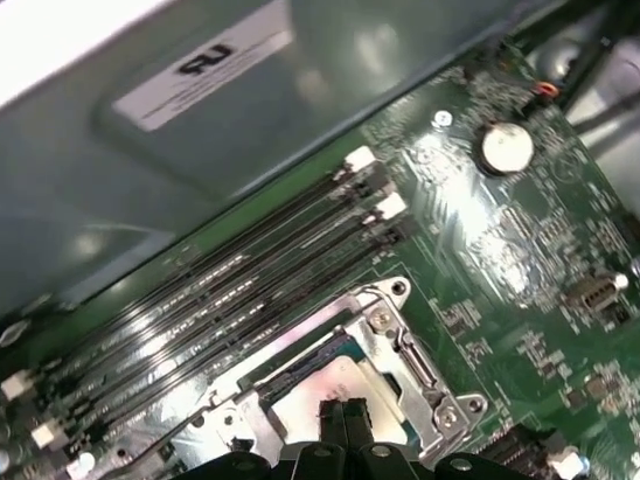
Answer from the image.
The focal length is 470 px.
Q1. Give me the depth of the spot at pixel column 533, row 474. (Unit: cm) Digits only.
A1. 17.9

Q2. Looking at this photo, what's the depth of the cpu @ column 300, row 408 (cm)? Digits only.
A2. 17.4

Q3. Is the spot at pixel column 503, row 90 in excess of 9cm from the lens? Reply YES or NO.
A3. YES

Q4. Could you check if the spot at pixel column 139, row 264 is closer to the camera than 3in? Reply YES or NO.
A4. NO

